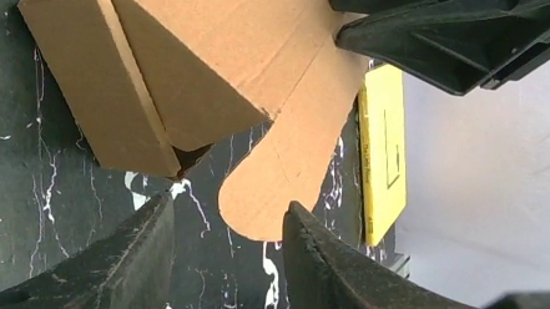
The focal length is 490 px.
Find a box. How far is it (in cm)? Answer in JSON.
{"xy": [192, 39], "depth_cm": 19.5}
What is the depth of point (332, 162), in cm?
52.2
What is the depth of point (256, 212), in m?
0.185
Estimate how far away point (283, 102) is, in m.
0.207
